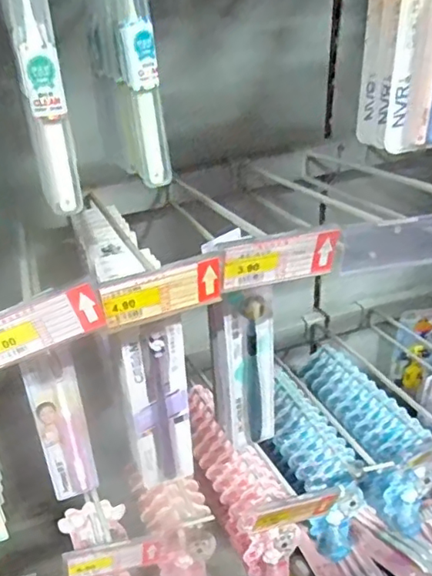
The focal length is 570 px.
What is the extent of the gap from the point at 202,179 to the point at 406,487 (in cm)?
50.2

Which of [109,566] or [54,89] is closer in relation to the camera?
[54,89]

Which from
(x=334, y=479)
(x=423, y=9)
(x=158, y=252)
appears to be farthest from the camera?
(x=158, y=252)

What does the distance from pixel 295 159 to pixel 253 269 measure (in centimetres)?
38.3

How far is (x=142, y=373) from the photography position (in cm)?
51.7

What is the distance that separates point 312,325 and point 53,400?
1.783 ft

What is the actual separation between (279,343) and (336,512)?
31.6 cm

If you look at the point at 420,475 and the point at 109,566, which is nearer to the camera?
the point at 109,566

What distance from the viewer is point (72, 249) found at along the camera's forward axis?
720mm

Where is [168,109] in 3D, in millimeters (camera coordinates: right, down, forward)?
(-62, -221, 741)

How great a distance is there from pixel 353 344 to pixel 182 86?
1.961 ft

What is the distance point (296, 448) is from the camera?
774mm

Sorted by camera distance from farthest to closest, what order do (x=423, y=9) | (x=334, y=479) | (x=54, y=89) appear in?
(x=334, y=479), (x=423, y=9), (x=54, y=89)

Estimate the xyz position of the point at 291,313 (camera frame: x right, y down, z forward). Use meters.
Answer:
(0.125, 0.047, 0.969)

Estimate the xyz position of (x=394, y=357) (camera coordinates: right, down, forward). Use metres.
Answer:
(0.327, 0.133, 1.077)

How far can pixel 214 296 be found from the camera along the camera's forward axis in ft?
1.503

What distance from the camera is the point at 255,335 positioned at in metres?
0.553

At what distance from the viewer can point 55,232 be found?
2.347 feet

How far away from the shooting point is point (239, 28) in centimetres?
74.9

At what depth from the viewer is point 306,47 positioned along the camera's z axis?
2.612 feet

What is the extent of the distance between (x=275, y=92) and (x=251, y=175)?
0.372 ft

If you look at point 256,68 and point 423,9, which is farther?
point 256,68

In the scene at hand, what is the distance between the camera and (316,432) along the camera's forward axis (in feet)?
2.514
